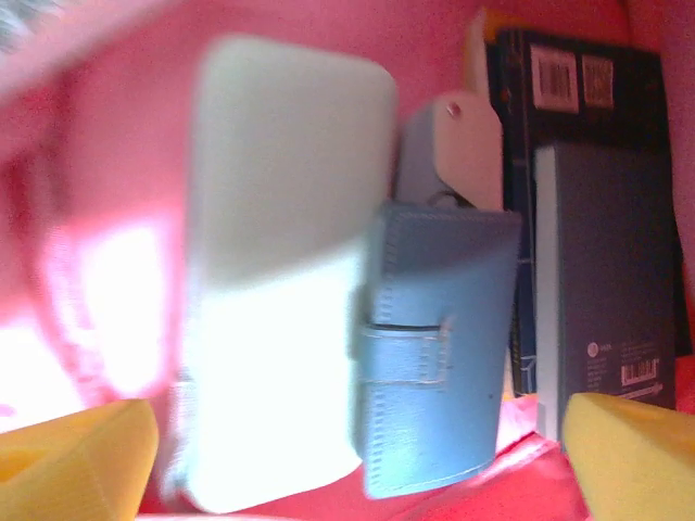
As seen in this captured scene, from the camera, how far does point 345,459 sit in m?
0.166

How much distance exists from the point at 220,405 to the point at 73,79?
156mm

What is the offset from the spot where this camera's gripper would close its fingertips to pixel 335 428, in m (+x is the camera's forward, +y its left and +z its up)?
(0.069, 0.008, -0.030)

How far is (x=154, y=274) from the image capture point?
20.2cm

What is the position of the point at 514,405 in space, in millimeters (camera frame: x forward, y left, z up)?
(241, -93, -83)

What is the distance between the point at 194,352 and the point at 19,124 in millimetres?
128

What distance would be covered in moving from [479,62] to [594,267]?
11.8 centimetres

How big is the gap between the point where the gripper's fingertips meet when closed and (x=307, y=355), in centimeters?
6.2

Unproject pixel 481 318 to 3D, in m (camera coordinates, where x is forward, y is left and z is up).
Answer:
(0.168, -0.052, -0.023)

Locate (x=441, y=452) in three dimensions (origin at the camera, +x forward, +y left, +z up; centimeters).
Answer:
(16.6, -3.6, -7.5)

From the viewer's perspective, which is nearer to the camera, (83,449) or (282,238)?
(83,449)

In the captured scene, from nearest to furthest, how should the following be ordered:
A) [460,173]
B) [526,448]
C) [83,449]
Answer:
[83,449] → [460,173] → [526,448]

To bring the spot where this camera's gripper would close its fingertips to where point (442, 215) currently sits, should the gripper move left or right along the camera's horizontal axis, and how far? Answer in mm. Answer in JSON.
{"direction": "right", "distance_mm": 32}

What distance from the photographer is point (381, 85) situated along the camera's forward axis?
0.519 feet

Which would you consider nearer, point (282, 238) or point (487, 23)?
point (282, 238)

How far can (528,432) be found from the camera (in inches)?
9.67

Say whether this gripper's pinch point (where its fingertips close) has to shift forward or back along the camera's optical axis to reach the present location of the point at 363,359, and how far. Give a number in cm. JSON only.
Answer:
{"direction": "forward", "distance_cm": 6.0}

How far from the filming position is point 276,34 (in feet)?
0.682

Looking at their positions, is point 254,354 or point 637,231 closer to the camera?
point 254,354

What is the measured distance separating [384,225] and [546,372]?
0.123m

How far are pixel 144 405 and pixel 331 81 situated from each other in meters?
0.117

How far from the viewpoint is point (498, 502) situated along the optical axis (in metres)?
0.233

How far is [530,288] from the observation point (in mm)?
208

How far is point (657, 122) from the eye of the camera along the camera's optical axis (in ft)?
0.813

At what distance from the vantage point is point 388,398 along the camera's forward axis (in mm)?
154

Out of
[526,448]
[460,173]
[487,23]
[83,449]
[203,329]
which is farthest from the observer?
[526,448]

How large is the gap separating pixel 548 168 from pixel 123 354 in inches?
8.71
